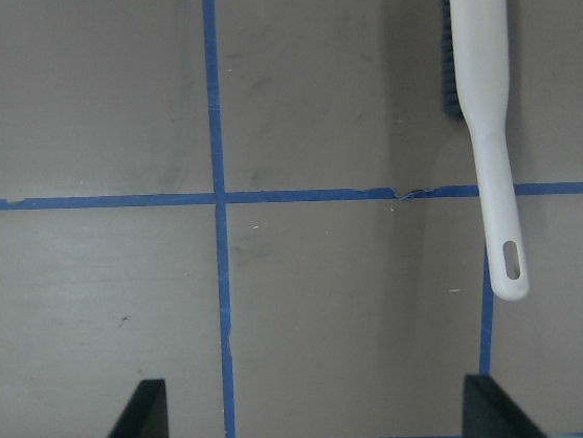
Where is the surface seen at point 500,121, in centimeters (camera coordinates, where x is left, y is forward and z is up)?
(-15.5, 35.9, 7.2)

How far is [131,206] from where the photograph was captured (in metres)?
0.43

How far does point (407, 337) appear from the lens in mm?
452

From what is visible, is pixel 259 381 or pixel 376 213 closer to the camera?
pixel 376 213

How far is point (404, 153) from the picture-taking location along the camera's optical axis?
1.382 feet

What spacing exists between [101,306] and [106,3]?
26.6 cm

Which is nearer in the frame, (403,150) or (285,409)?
(403,150)

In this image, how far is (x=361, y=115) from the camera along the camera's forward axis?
0.41 m

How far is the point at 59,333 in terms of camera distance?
44.9cm

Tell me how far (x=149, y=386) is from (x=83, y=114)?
337 millimetres

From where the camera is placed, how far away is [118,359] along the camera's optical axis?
0.45m

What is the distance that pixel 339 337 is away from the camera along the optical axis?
17.76 inches

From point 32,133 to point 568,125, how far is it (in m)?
0.46

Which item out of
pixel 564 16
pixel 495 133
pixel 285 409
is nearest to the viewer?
pixel 495 133

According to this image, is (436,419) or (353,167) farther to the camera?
(436,419)

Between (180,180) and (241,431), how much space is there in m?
0.25

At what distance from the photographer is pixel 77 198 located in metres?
0.43

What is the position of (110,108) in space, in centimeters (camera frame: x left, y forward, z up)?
(15.6, 41.2, 9.5)

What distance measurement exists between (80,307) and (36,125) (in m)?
0.17

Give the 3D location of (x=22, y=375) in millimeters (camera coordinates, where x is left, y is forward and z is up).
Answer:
(256, 457, -149)

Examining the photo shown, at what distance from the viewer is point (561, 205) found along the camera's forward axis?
43.0 cm

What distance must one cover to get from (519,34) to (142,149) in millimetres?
334

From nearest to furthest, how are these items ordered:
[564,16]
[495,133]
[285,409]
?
[495,133] < [564,16] < [285,409]
